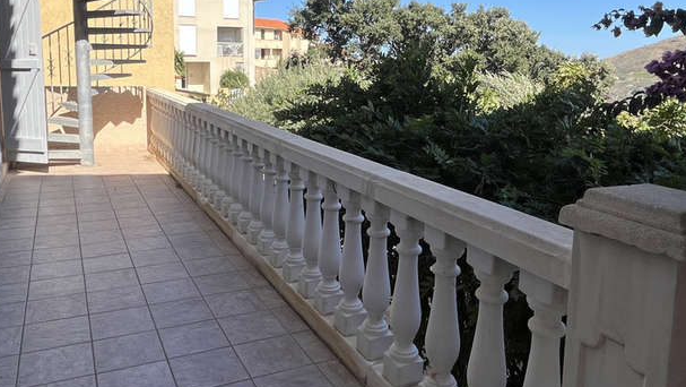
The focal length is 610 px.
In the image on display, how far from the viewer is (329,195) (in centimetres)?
254

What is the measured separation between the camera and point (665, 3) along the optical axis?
1851 mm

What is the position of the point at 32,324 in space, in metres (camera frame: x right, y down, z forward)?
(-1.40, 0.58, 2.82)

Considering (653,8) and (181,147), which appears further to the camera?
(181,147)

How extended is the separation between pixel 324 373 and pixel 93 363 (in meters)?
0.91

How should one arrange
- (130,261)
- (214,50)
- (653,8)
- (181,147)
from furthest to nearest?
1. (214,50)
2. (181,147)
3. (130,261)
4. (653,8)

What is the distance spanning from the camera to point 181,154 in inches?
228

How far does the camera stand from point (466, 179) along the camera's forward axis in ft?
9.76

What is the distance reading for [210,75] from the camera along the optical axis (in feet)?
99.0

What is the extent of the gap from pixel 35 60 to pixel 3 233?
2777 millimetres

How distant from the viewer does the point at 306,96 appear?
6095 millimetres

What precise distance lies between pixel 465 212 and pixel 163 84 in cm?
883

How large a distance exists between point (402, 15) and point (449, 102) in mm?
17044

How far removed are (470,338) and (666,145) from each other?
4.41 feet

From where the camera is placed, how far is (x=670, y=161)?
2.71 meters

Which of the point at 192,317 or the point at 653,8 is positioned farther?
the point at 192,317

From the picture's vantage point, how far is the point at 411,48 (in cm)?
406

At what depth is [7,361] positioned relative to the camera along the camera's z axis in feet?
8.13

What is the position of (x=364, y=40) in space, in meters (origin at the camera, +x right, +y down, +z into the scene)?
(0.70, -5.11, 19.90)

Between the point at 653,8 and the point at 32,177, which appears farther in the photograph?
the point at 32,177

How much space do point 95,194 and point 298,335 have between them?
353 centimetres

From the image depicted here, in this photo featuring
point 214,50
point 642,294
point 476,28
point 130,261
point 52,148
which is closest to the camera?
point 642,294

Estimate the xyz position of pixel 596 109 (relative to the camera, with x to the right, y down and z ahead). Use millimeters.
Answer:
(1272, -431, 3070)
